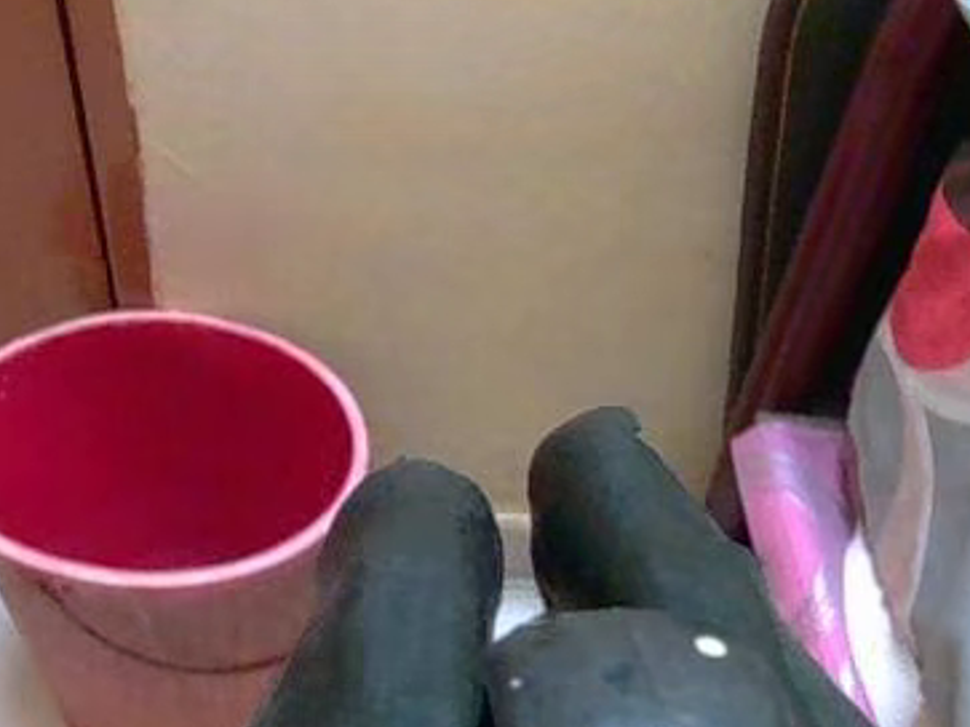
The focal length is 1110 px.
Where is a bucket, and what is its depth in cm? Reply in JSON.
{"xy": [148, 469], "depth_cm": 89.3}
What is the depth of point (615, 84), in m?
0.707
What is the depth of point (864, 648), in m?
0.574
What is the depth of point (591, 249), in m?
0.794
